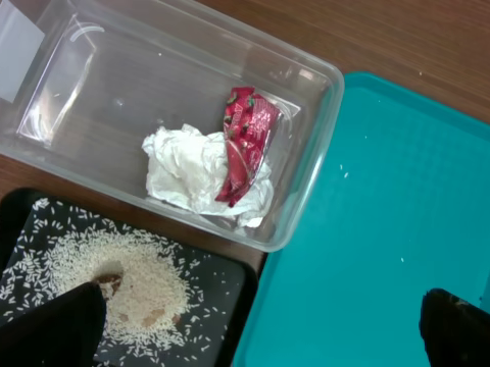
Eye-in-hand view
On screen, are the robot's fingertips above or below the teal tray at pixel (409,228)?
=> below
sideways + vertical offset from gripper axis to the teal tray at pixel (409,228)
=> right 184 mm and down 162 mm
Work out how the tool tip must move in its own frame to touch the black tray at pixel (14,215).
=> left 267 mm, down 113 mm and forward 230 mm
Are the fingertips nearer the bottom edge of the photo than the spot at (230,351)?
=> no
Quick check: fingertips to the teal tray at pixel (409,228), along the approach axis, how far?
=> 281 mm
